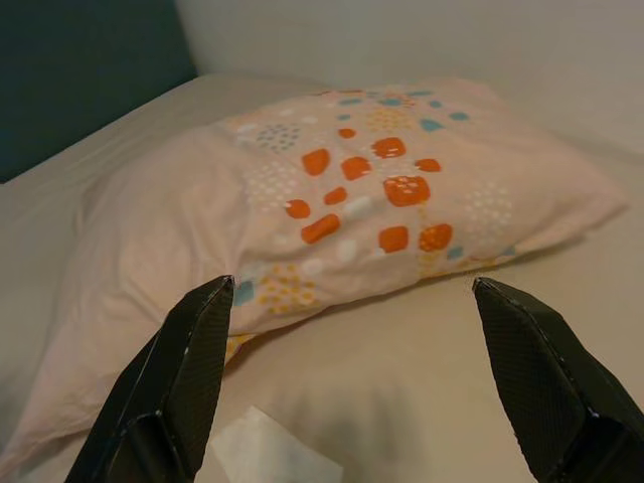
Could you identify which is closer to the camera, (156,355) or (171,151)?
(156,355)

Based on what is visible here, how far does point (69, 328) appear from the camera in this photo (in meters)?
0.347

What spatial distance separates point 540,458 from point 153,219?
0.370m

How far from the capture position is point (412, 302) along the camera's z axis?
44.2 cm

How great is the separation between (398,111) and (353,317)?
9.29 inches

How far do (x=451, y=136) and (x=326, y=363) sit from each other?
0.878 ft

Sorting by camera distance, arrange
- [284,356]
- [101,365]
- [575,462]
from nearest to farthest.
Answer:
1. [575,462]
2. [101,365]
3. [284,356]

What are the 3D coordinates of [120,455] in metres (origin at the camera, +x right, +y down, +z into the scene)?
(-0.030, 0.032, 0.061)

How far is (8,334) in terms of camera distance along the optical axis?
507mm

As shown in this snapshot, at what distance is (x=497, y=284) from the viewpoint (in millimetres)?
107

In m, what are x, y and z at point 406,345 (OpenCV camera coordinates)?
(0.084, 0.106, 0.411)

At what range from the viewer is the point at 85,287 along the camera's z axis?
0.362m

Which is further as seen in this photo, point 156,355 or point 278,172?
point 278,172

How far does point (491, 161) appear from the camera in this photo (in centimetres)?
41.2

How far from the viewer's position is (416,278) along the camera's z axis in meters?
0.414

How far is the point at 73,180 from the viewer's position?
30.38 inches

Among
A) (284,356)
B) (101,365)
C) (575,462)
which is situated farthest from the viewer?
(284,356)

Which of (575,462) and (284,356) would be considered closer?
(575,462)

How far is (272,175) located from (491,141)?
0.769ft

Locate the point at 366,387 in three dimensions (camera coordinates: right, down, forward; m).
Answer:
(0.042, 0.140, 0.387)

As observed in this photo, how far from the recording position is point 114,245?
377 millimetres

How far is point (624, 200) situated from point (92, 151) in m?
0.881
